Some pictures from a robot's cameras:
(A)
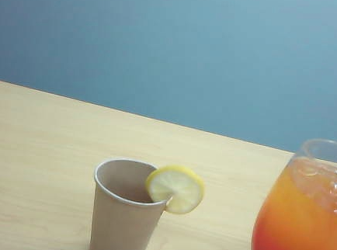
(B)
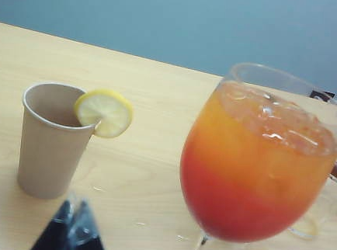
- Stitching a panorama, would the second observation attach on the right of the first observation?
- Yes.
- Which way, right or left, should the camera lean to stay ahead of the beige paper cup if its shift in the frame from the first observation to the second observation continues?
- Left.
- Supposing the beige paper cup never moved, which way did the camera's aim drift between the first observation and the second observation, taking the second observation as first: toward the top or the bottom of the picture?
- The top.
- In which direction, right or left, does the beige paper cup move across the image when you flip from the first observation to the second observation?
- Left.
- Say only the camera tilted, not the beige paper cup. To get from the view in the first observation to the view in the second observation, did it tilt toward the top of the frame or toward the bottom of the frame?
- Toward the bottom of the frame.
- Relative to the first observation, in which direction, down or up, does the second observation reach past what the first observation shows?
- Down.
